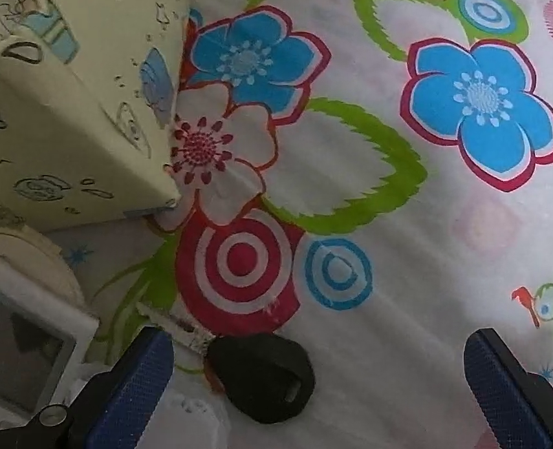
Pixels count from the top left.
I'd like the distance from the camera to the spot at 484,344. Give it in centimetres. 9.6cm
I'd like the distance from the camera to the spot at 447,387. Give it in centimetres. 12.4cm
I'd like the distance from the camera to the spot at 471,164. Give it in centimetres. 14.9cm
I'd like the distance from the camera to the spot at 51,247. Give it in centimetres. 14.7cm
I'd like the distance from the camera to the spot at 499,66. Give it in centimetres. 16.4cm
